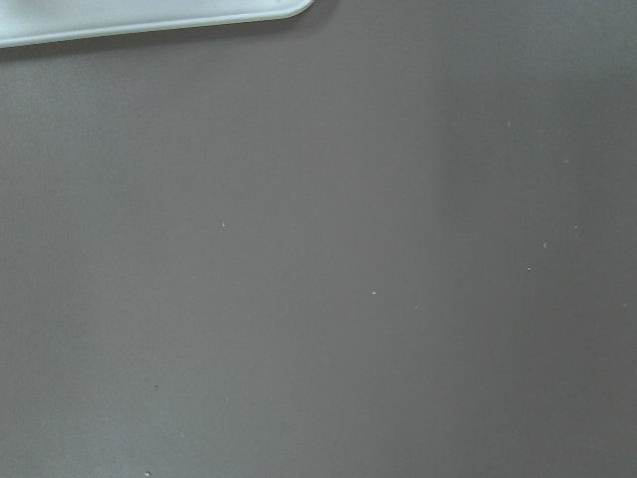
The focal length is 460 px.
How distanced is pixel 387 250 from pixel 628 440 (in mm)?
213

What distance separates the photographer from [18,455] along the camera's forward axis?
32.4cm

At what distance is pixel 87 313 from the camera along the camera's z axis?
12.77 inches

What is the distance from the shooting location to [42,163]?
32.5cm

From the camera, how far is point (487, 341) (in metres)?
0.321

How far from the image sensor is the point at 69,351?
1.064 feet

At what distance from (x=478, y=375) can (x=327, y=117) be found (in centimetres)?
20.8

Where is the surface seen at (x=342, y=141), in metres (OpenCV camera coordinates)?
(0.016, -0.070, 0.323)

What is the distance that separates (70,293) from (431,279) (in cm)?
25.3

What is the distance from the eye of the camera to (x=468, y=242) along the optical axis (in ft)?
1.055

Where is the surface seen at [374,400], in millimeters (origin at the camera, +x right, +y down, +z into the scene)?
(39, 110, 322)

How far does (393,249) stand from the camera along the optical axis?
32.2 cm

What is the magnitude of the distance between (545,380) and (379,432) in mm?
121

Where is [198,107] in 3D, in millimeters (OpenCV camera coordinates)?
(-84, -94, 324)

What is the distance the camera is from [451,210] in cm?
32.2

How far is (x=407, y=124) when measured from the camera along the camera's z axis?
0.322 m

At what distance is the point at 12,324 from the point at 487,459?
345mm

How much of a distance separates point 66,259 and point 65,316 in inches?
1.57
